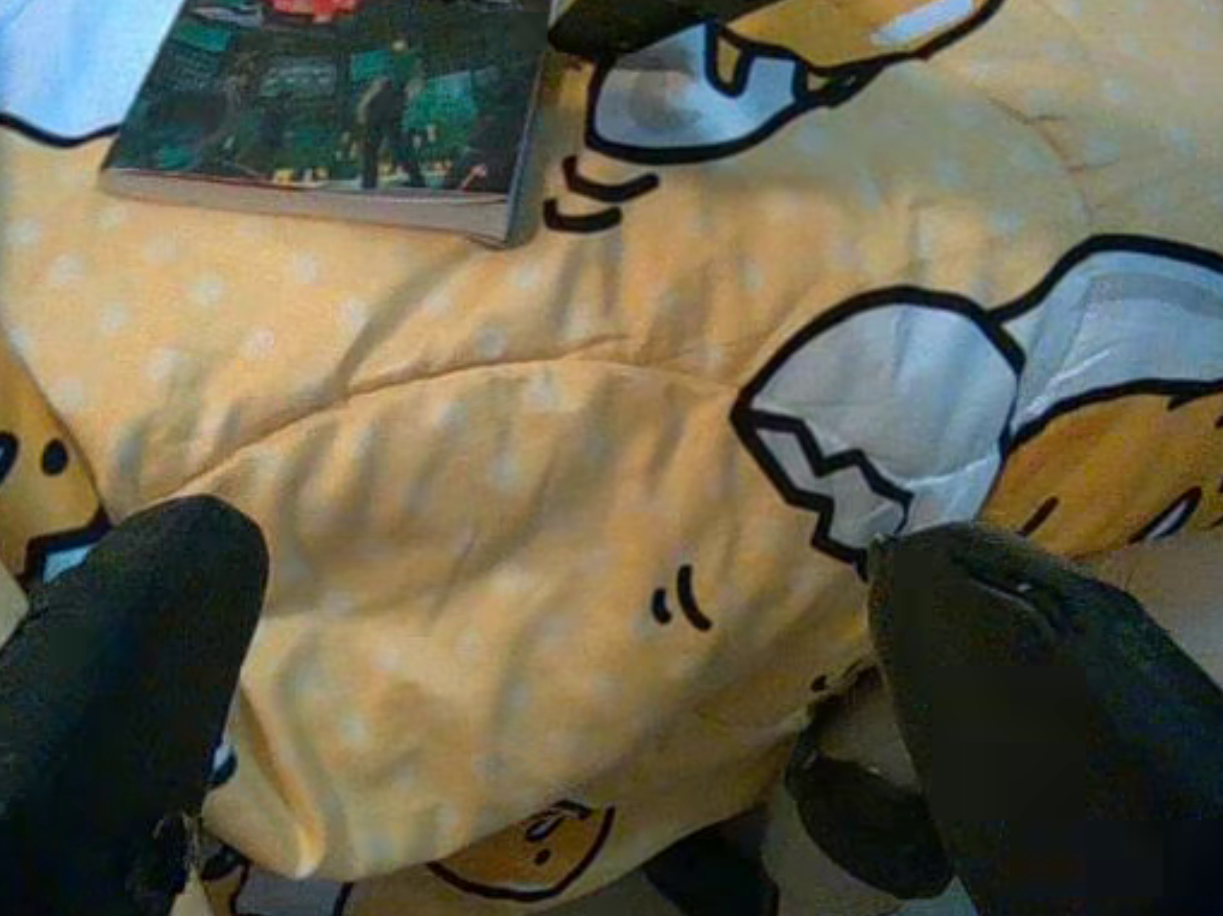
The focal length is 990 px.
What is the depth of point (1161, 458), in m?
0.383
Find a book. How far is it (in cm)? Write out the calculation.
Position in the image: (308, 90)
Endpoints: (169, 34), (539, 79)
Size in the image = sqrt((539 - 169)^2 + (79 - 34)^2) = 373 px
Actual size: about 13.3 cm
Distance = focal length * actual size / size in the image = 990 * 13.3 / 373 = 35.3 cm
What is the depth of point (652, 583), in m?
0.333
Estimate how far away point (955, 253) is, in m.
0.332
